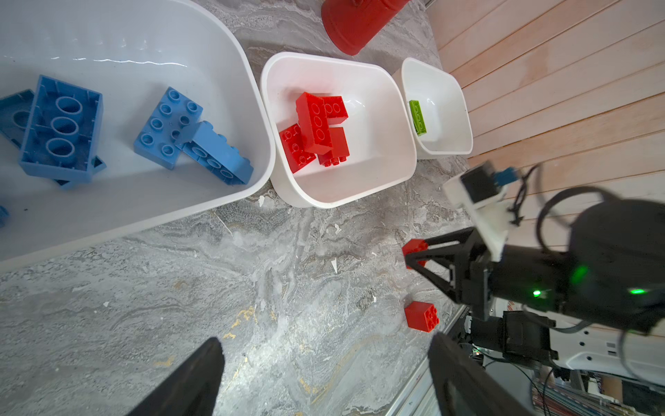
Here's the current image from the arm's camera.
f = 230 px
**If a marble started at the blue brick at 176,113 and rolled straight toward the right edge of the photo, would it cross the photo's centre line?**
Yes.

**If the image is cropped to the columns between its right edge and the long red lego at 312,122's center, is the blue brick at 176,113's center inside the crop?**
No.

